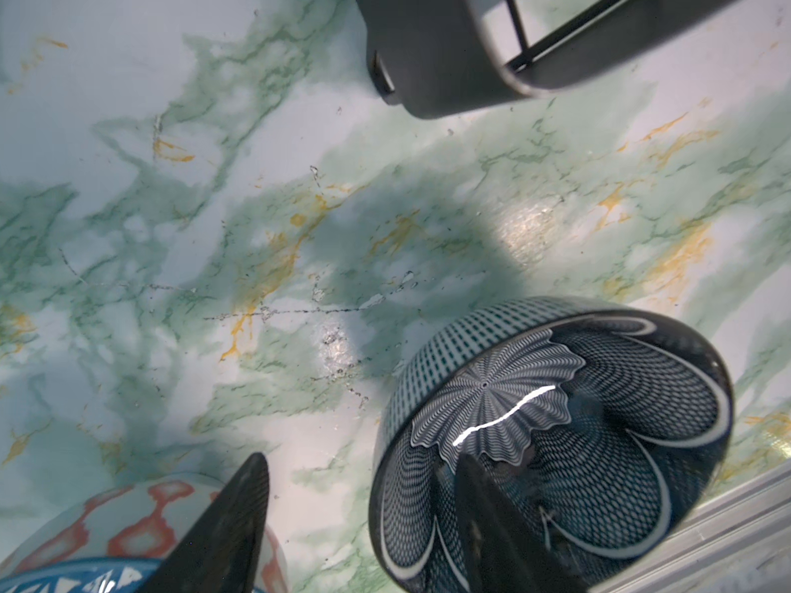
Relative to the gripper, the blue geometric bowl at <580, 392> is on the right.
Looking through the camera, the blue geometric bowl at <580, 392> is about 139 millimeters away.
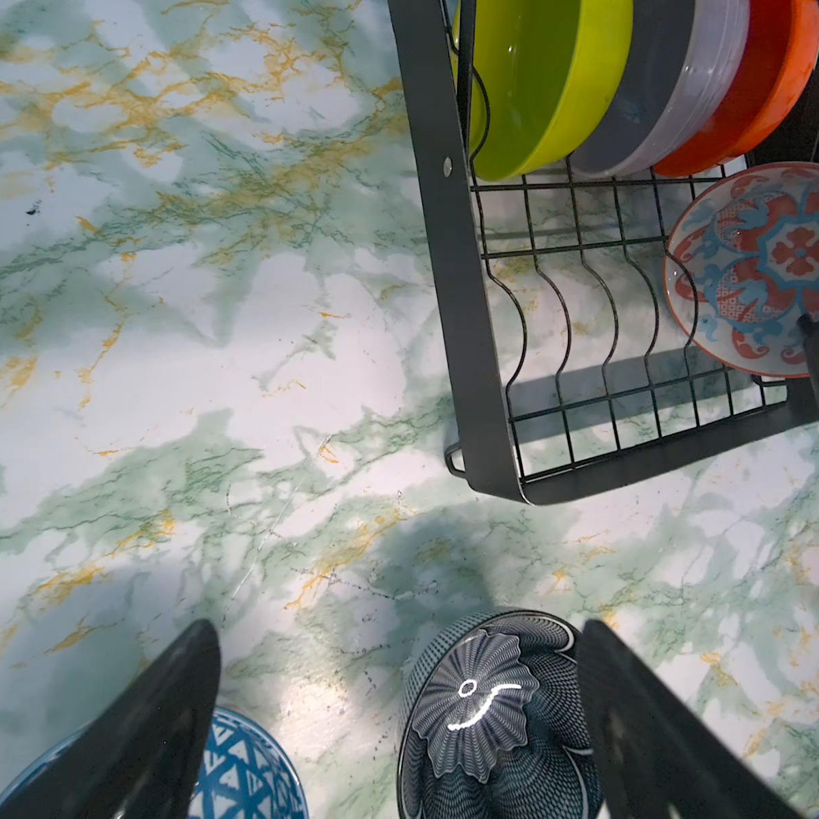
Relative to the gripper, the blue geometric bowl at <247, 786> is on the left.
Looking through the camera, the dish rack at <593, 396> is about 314 millimeters away.
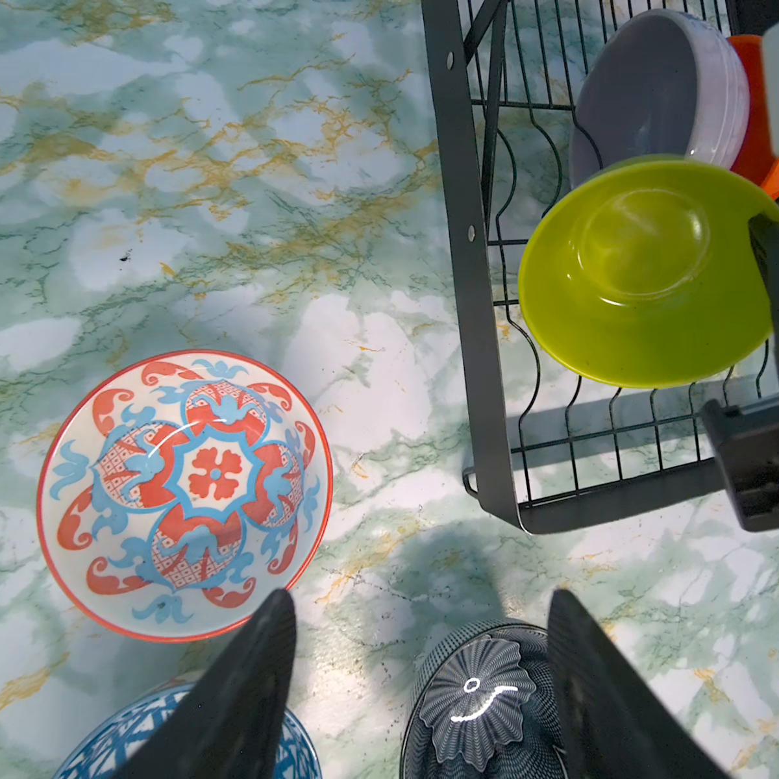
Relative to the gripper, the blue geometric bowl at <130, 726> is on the left.
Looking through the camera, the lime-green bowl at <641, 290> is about 235 millimeters away.
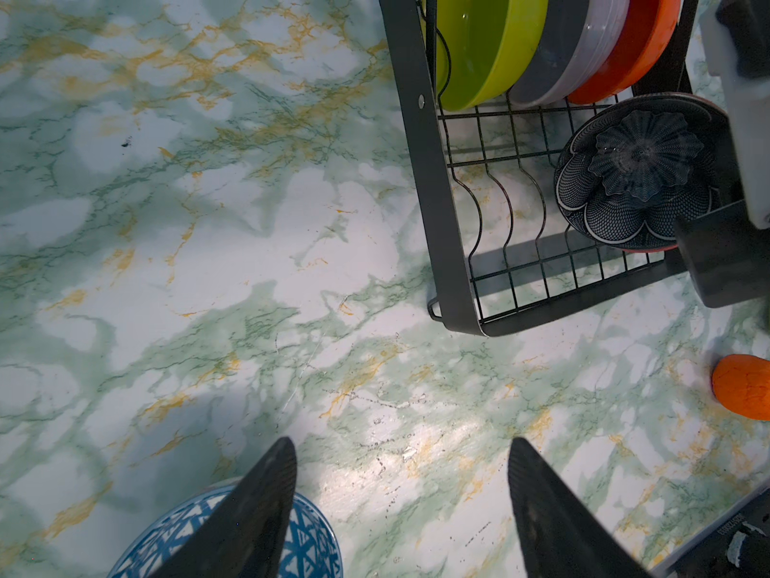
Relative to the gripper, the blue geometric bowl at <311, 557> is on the left.
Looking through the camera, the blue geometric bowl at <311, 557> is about 184 millimeters away.
